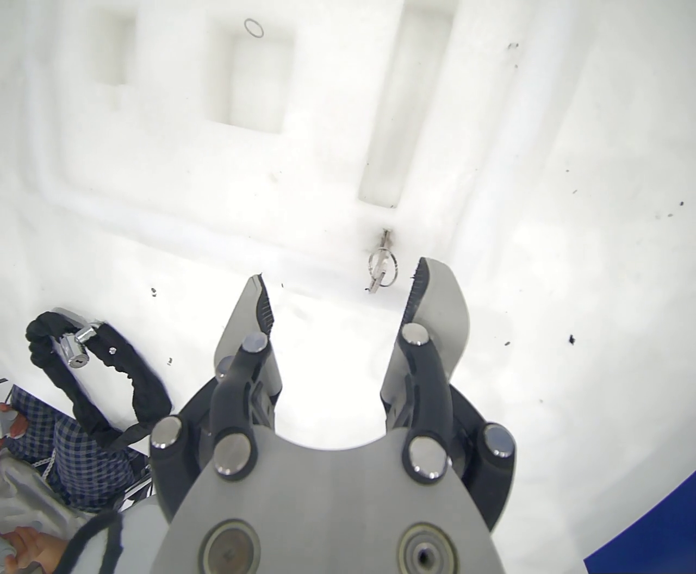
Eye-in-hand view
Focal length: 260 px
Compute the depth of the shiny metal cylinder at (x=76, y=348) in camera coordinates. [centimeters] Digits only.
25
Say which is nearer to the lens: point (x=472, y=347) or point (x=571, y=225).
point (x=571, y=225)
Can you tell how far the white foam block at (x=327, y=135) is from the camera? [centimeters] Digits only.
13
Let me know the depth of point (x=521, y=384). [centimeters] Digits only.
19
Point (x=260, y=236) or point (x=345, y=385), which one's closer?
point (x=260, y=236)
